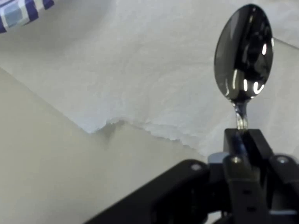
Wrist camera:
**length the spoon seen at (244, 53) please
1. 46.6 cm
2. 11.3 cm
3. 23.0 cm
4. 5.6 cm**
4

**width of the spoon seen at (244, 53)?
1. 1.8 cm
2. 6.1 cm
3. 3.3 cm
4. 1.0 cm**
3

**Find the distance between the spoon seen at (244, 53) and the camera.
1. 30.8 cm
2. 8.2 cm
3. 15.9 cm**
3

